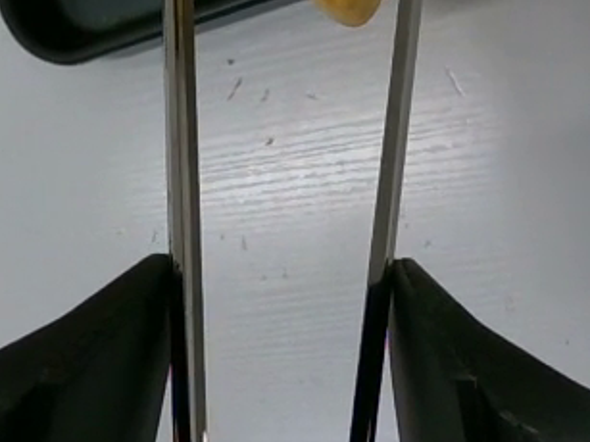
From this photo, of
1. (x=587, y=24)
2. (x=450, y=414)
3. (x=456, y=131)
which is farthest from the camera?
(x=456, y=131)

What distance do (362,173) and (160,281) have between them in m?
0.177

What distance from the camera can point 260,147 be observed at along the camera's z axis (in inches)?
12.54

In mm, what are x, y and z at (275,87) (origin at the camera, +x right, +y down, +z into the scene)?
(-8, -56, 310)

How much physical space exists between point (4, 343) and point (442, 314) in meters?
0.344

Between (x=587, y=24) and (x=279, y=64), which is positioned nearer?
(x=587, y=24)

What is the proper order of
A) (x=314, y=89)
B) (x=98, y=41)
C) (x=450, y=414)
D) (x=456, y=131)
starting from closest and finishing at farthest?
(x=450, y=414)
(x=456, y=131)
(x=314, y=89)
(x=98, y=41)

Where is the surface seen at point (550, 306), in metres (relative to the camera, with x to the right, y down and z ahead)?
(0.095, 0.031, 0.279)

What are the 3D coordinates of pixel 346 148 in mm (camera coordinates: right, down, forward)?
(21, -29, 302)

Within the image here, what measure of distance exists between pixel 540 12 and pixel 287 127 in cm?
10.9

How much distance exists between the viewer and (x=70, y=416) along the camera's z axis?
8.8 centimetres

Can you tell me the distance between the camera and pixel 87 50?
0.328m

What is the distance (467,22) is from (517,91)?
31 mm

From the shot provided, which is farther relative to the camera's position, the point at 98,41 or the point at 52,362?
the point at 98,41

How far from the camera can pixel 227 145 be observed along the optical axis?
325 millimetres

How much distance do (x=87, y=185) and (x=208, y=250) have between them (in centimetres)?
7.1

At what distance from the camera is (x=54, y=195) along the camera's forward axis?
0.370 m

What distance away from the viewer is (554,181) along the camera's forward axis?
270 millimetres

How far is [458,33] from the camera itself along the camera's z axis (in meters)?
0.275

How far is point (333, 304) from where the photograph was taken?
317mm

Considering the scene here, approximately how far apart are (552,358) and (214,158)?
0.524 feet

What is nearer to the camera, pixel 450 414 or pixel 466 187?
pixel 450 414

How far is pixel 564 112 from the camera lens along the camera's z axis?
0.265 metres
